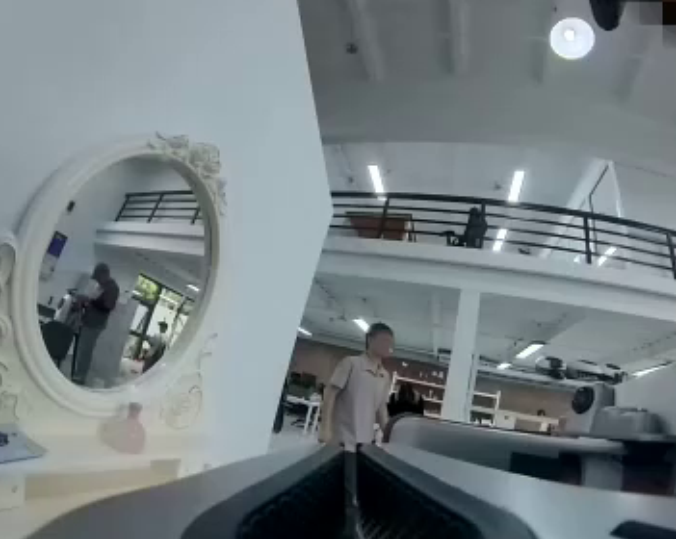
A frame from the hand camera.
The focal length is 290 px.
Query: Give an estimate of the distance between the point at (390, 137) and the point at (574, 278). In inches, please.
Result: That's roughly 141.6 in.
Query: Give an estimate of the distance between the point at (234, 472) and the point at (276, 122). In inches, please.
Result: That's roughly 45.5 in.
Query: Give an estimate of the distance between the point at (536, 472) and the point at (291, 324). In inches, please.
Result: That's roughly 52.2 in.
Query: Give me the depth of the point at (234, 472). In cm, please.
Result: Somewhere near 7.6 cm.
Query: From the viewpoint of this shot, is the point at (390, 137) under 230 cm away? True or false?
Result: false
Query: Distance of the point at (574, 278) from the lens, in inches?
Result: Roughly 103.5 in from the viewpoint.
